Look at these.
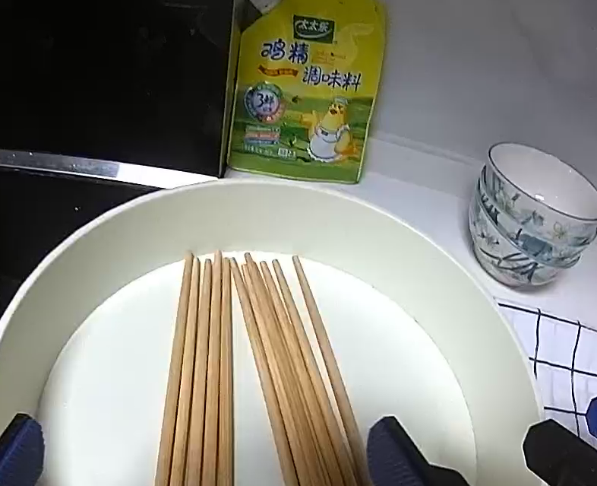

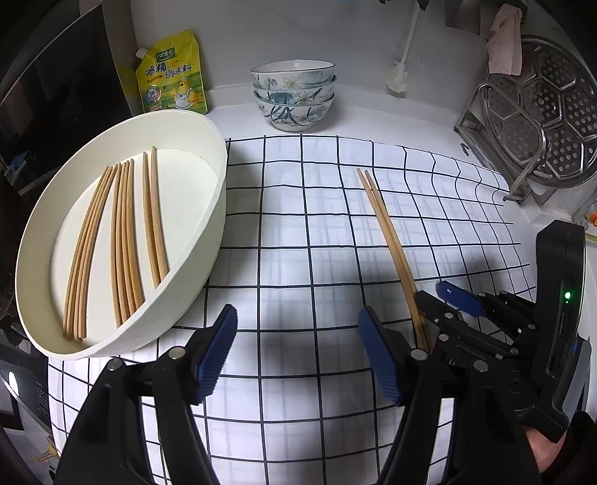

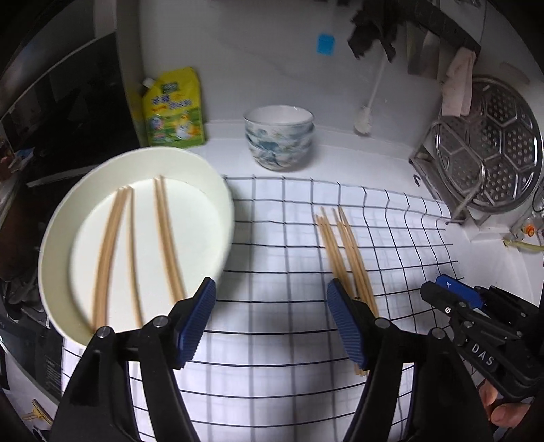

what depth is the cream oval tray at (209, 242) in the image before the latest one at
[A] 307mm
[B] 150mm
[B] 150mm
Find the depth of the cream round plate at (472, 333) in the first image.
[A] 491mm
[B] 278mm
[B] 278mm
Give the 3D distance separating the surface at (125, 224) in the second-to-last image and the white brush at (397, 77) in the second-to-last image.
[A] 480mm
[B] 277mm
[A] 480mm
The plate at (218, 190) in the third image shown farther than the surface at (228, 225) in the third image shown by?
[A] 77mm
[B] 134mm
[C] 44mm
[C] 44mm
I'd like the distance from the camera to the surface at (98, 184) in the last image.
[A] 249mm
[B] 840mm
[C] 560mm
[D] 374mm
[A] 249mm
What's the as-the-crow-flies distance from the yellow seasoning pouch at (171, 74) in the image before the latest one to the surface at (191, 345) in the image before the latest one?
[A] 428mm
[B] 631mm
[A] 428mm
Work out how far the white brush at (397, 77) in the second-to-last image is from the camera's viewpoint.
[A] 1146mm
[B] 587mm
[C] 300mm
[C] 300mm
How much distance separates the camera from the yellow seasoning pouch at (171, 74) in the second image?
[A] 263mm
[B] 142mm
[A] 263mm
